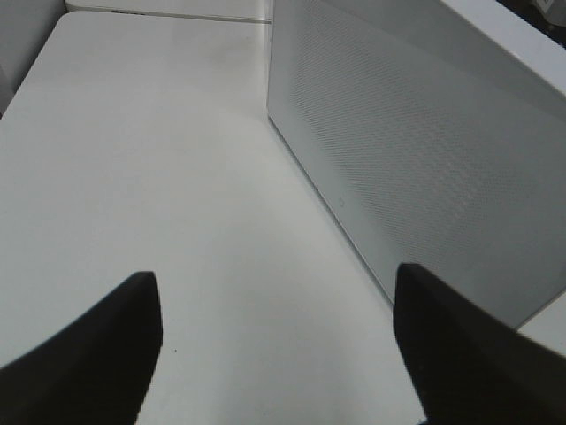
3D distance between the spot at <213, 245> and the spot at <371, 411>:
20.2 centimetres
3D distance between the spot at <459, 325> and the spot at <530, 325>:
38.2 centimetres
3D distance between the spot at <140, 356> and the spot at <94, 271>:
33.3 centimetres
